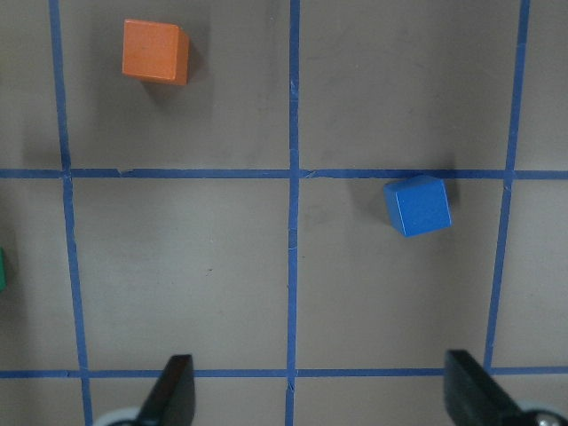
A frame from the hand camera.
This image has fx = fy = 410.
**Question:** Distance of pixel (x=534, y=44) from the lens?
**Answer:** The depth is 17.0 in.

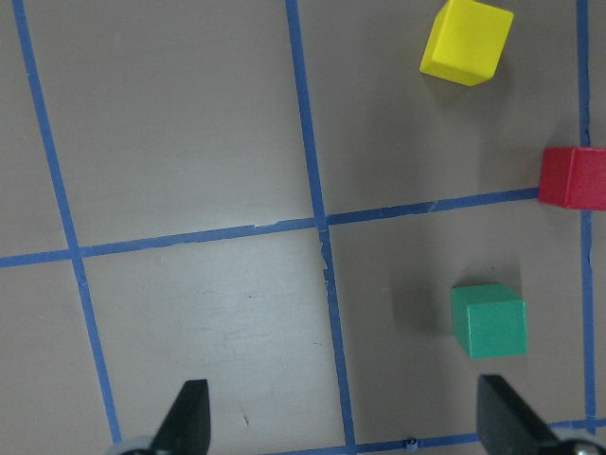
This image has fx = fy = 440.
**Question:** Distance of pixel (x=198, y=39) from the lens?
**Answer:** The depth is 15.1 in.

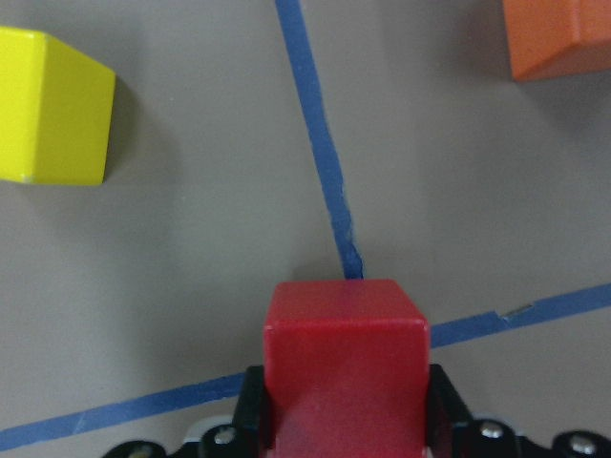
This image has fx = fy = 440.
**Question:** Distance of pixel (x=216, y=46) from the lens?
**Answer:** The depth is 7.3 in.

